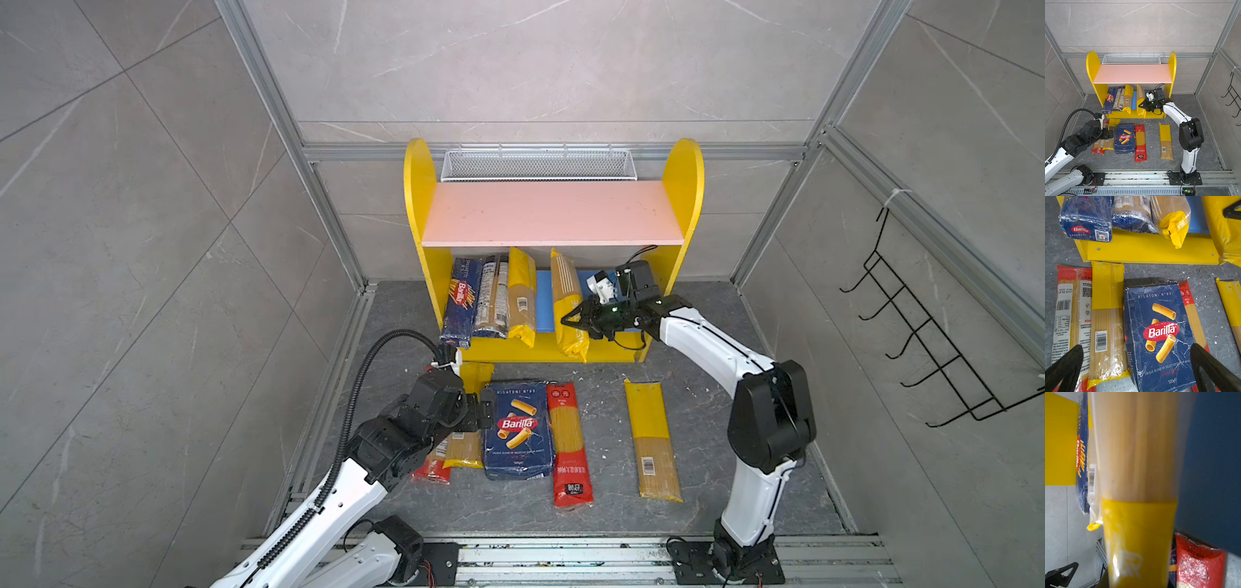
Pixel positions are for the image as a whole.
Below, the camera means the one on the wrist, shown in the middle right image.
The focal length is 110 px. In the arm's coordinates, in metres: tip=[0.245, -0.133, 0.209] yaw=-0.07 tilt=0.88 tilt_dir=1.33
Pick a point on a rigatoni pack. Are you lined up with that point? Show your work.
Rigatoni pack: at (1158, 331)
Where the gripper would land if it went straight down: (1121, 344)
Offset right in the picture ≈ 0.078 m
Offset up in the picture ≈ 0.025 m
Picture right, in the arm's axes = (cos(yaw), sin(yaw)) = (cos(-0.07), sin(-0.07)) = (0.998, -0.070)
Picture up, in the arm's axes = (-sin(yaw), cos(yaw)) = (0.070, 0.998)
Move = offset right × picture right + offset up × picture up = 0.078 × (0.998, -0.070) + 0.025 × (0.070, 0.998) = (0.080, 0.019) m
Target = tip + move = (0.245, -0.133) + (0.080, 0.019) = (0.325, -0.114) m
Distance to move = √(0.080² + 0.019²) = 0.082 m
Lined up (within 0.02 m)? 0.082 ≥ 0.02, so no
